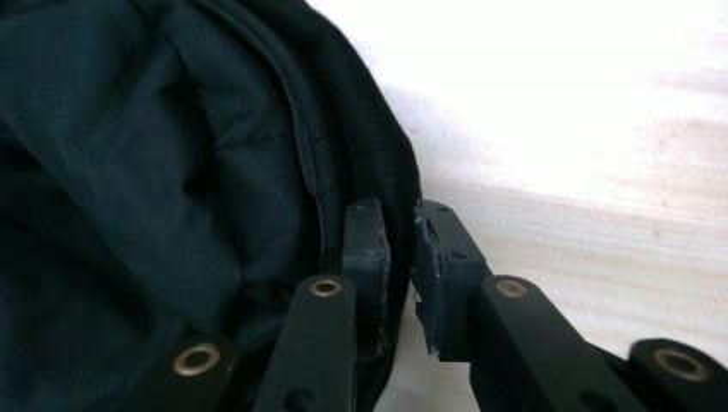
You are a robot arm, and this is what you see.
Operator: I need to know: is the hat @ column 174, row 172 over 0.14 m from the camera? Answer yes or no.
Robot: no
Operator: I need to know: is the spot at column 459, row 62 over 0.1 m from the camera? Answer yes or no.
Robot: yes
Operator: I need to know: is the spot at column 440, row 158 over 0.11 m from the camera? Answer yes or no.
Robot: yes
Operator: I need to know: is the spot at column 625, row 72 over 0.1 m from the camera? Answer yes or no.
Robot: yes
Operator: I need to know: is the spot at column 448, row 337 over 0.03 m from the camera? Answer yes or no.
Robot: yes
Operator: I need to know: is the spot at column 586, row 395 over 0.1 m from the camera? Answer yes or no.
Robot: no
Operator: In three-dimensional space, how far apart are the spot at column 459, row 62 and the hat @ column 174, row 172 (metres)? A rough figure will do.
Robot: 0.12 m
